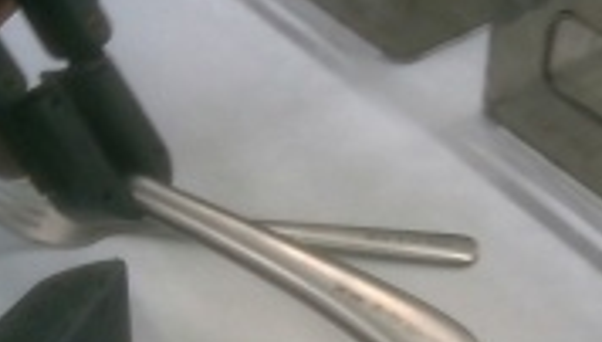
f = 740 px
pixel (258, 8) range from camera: 38.5 cm
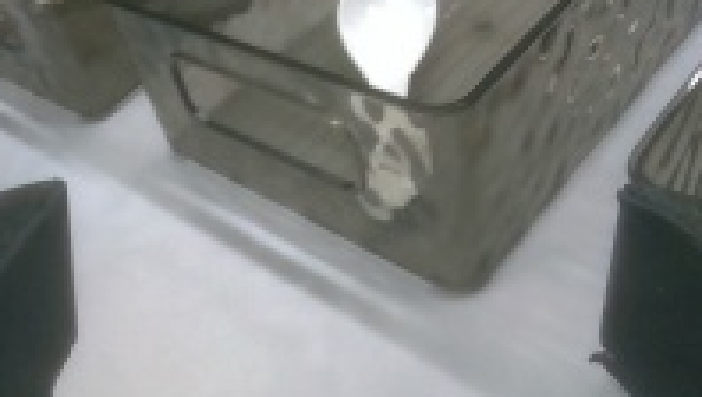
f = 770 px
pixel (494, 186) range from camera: 22.6 cm
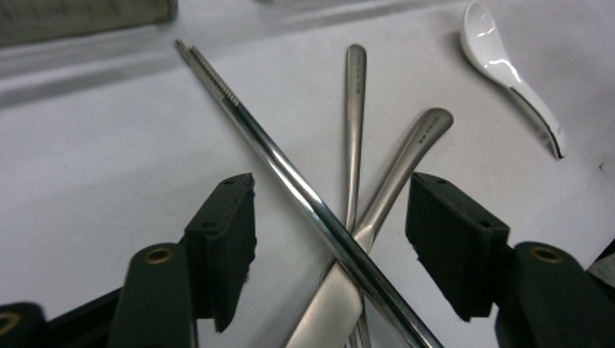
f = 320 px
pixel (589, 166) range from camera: 25.2 cm
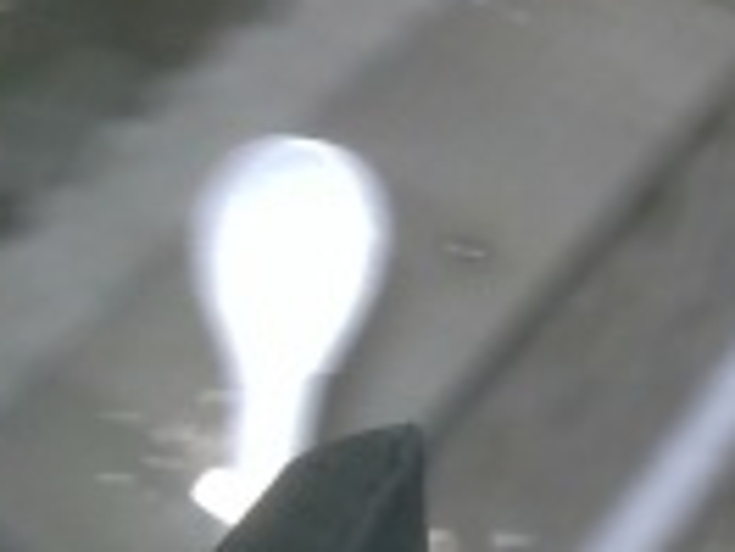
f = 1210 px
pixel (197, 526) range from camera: 28.2 cm
